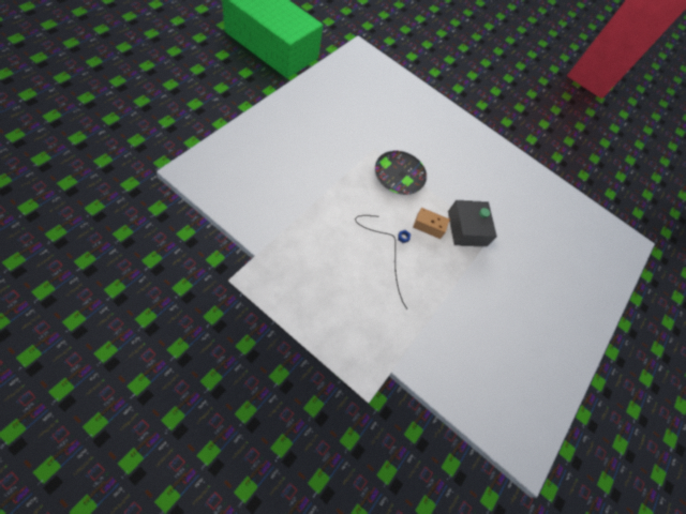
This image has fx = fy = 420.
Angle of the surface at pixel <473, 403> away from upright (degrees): 90
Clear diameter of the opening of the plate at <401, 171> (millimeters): 153
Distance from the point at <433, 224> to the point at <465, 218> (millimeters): 88
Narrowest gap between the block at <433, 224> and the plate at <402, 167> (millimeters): 57
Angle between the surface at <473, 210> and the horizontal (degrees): 0
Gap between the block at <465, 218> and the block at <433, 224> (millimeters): 17
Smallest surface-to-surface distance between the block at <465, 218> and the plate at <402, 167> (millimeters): 96
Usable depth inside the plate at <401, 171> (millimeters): 18
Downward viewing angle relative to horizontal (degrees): 62
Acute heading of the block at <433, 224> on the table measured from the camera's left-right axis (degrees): 21
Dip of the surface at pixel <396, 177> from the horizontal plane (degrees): 0
